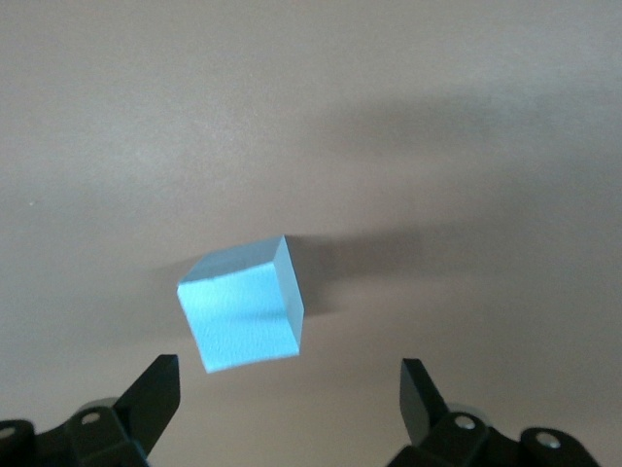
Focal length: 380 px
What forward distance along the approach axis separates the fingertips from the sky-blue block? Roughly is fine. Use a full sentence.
Along the tool axis, the sky-blue block sits beyond the tool tip by 5 centimeters.
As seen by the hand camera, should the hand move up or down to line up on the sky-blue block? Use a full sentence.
In the camera picture, the vertical way to aim at the sky-blue block is up.
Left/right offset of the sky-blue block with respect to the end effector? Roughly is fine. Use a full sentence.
Seen from the wrist camera, the sky-blue block is offset from the fingertips by 3 centimeters to the left.
